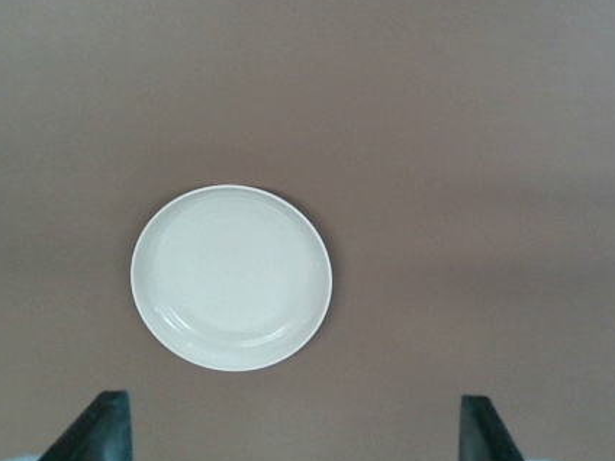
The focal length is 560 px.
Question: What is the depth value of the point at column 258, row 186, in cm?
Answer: 55.8 cm.

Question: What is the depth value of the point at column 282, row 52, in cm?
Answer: 51.7 cm.

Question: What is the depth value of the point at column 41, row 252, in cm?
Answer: 59.0 cm.

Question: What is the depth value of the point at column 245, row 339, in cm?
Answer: 60.5 cm.

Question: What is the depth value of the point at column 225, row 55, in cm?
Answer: 52.0 cm.

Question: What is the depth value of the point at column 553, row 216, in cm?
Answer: 55.4 cm.

